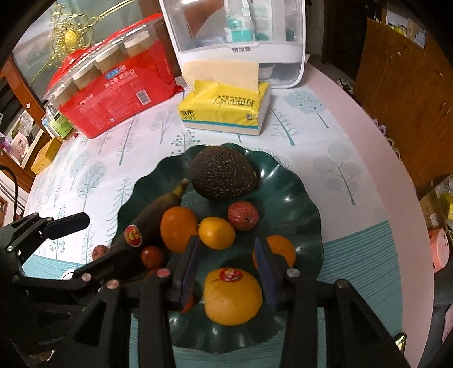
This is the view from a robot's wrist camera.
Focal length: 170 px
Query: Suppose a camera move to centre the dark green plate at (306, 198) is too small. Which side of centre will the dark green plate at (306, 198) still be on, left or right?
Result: right
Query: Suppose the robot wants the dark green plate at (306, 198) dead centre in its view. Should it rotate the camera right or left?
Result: right
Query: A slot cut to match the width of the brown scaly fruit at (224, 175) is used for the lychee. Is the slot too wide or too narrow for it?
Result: too wide
